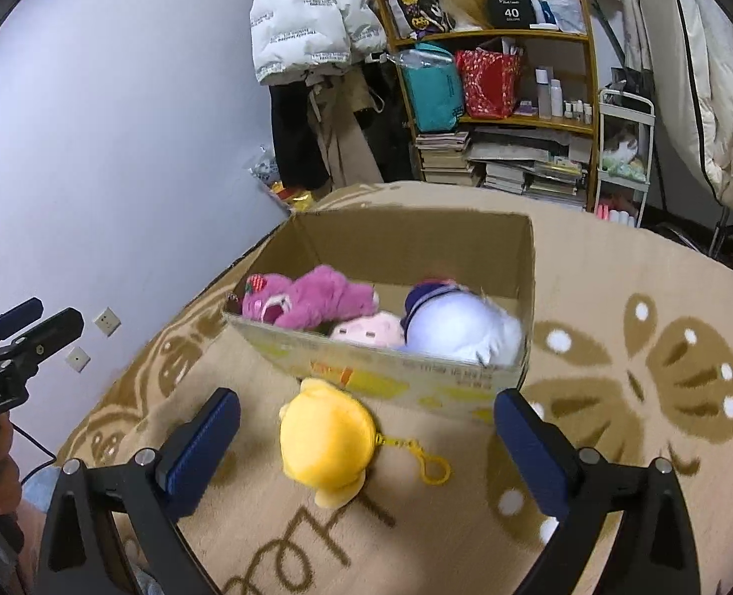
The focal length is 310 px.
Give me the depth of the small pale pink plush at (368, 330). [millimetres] 265 millimetres
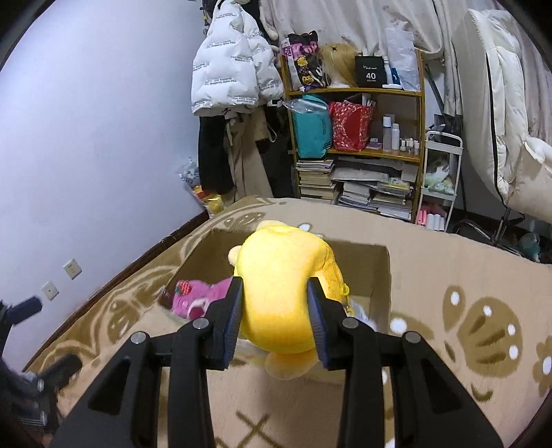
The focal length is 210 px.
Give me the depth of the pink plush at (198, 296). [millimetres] 213 millimetres
